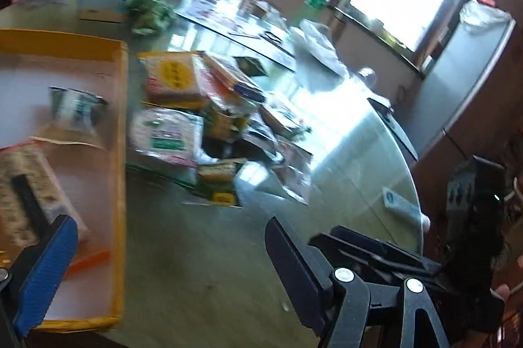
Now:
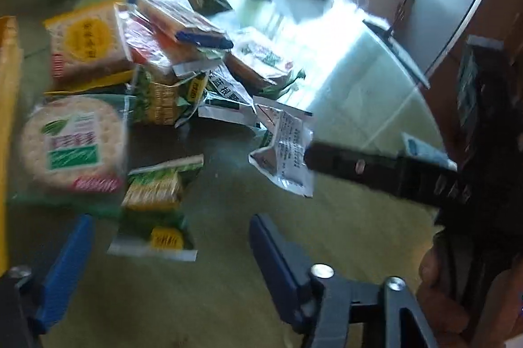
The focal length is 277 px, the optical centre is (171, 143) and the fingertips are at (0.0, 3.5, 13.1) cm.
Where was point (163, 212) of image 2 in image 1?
[224, 181]
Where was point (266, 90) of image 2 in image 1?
[284, 133]
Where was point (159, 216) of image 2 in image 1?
[221, 184]
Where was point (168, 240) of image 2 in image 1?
[224, 199]
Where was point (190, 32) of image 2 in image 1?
[241, 86]
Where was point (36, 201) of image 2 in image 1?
[134, 166]
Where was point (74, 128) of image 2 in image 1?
[167, 127]
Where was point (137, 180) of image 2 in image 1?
[205, 165]
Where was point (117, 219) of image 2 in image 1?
[191, 184]
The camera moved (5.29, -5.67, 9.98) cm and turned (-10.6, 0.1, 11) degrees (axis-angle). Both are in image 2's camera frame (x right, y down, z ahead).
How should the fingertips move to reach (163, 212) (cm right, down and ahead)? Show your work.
Match in image 1: (224, 181)
Lens distortion: small
Without the rotation = (224, 181) rotated by (10.6, -0.1, -11) degrees = (225, 119)
Parallax in y = 119 − 212 = -93 px
Pixels from centre = 119 − 143 = -24 px
Depth = (focal length × move down − pixels from centre × move ahead) ÷ parallax = (277 × (-5.67) − (-24) × 9.98) ÷ (-93) = (-1570.59 − (-239.52)) ÷ (-93) = -1331.07 ÷ (-93) = 14.3 cm
Right of the camera = (x − centre x) × depth ÷ focal length = (163 − 171) × 14.3 ÷ 277 = -0.4 cm
Down from the camera = (y − centre y) × depth ÷ focal length = (212 − 143) × 14.3 ÷ 277 = 3.6 cm
From the fingertips = (right, down, depth) − fingertips = (-0.4, 3.6, 14.3) − (0.0, 3.5, 13.1) = (-0.4, 0.1, 1.2) cm
Between the fingers? maybe
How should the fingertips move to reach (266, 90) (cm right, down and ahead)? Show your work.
Match in image 1: (284, 133)
Lens distortion: small
Without the rotation = (284, 133) rotated by (10.6, -0.1, -11) degrees = (278, 59)
Parallax in y = 59 − 90 = -31 px
Pixels from centre = 59 − 143 = -84 px
Depth = (focal length × move down − pixels from centre × move ahead) ÷ parallax = (277 × (-5.67) − (-84) × 9.98) ÷ (-31) = (-1570.59 − (-838.32)) ÷ (-31) = -732.27 ÷ (-31) = 23.6 cm
Right of the camera ≈ 8.6 cm
Down from the camera ≈ -4.8 cm
From the fingertips = (right, down, depth) − fingertips = (8.6, -4.8, 23.6) − (0.0, 3.5, 13.1) = (8.6, -8.3, 10.5) cm
Between the fingers? no
